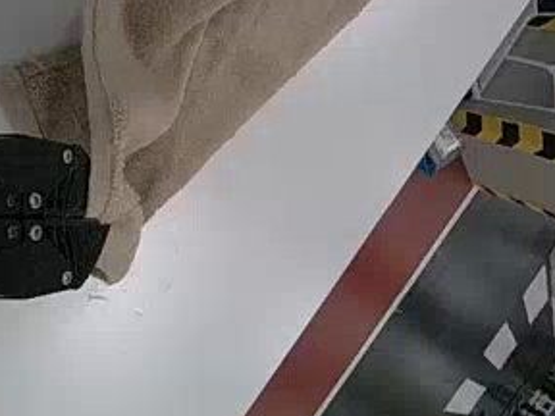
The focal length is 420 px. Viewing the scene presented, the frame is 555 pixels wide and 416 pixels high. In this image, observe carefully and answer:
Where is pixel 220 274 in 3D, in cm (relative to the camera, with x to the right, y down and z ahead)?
(-5.8, 6.7, 41.7)

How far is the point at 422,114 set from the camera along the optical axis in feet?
1.779

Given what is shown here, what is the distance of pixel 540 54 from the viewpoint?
219.3 centimetres

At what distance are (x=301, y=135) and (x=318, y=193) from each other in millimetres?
81

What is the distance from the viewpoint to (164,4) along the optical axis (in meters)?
0.252

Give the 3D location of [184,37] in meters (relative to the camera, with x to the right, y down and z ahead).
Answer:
(-0.061, -0.111, 0.270)

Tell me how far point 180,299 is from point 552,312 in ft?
31.414

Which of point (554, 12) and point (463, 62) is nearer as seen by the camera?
point (463, 62)

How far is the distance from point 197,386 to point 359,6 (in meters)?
0.429

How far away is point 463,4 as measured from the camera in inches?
19.72

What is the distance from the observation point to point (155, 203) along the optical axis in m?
0.311

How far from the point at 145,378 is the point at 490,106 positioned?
2.291 metres

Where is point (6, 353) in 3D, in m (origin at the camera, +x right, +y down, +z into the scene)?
(-0.202, 0.109, 0.296)

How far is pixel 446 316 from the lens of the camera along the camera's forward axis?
3933mm

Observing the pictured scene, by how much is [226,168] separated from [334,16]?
0.164 m

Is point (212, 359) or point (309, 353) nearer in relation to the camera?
point (212, 359)

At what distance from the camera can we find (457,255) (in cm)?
338.9

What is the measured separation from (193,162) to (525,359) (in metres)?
10.033

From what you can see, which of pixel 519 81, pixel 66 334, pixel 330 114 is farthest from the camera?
pixel 519 81

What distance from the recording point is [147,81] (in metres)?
0.252

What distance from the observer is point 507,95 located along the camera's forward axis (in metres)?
2.193

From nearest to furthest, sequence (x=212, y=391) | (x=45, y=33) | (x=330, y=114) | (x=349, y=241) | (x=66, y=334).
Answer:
(x=45, y=33) → (x=66, y=334) → (x=330, y=114) → (x=212, y=391) → (x=349, y=241)

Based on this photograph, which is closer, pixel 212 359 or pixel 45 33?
pixel 45 33
